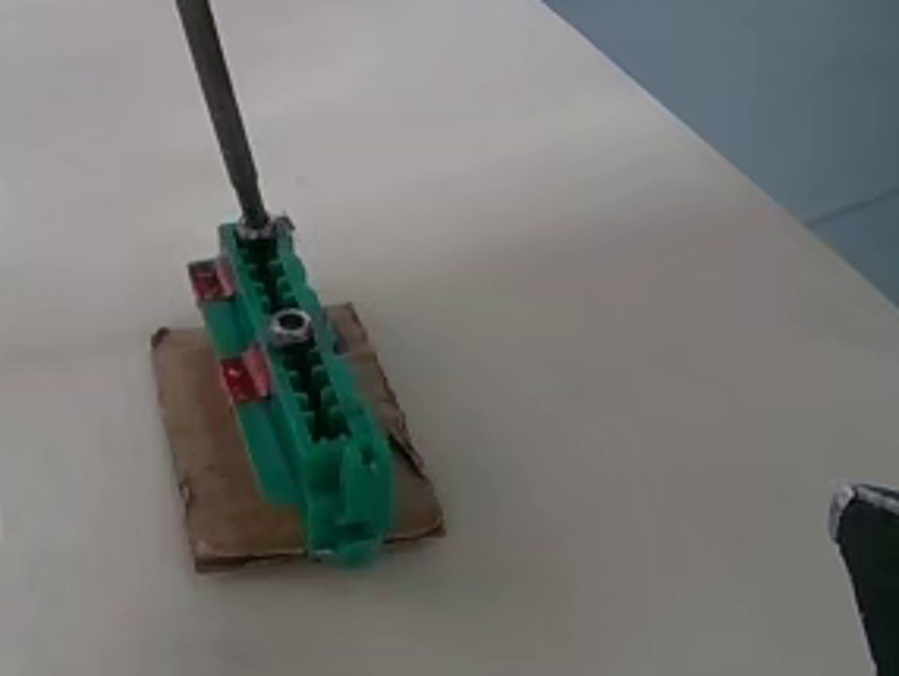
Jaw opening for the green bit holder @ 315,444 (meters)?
0.014
